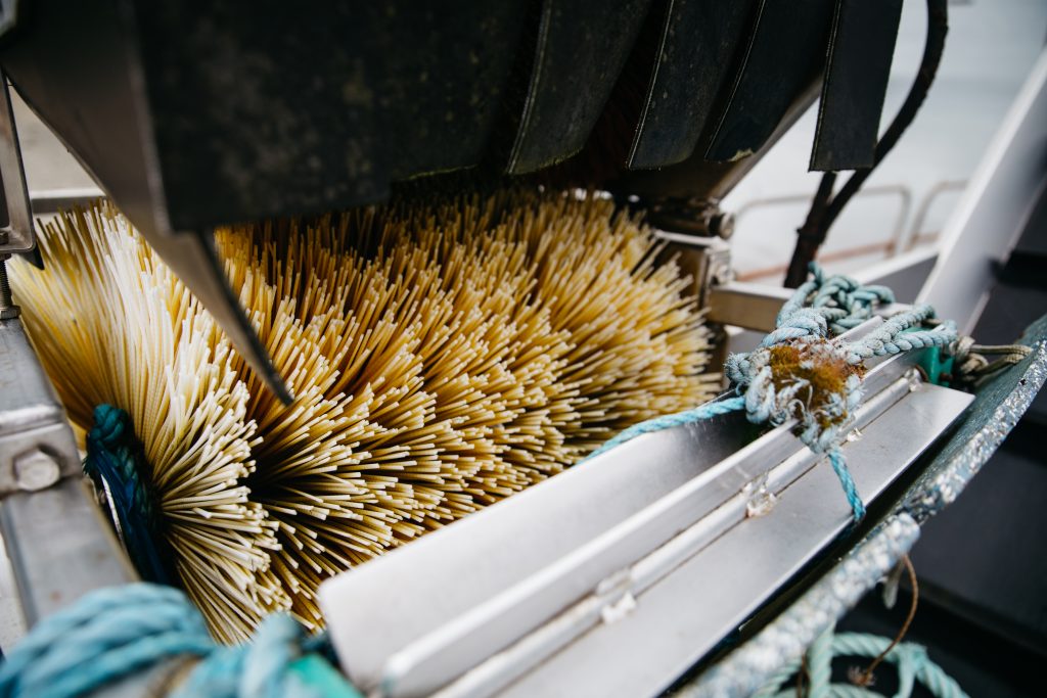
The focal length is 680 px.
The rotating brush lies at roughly 698 mm from the camera.
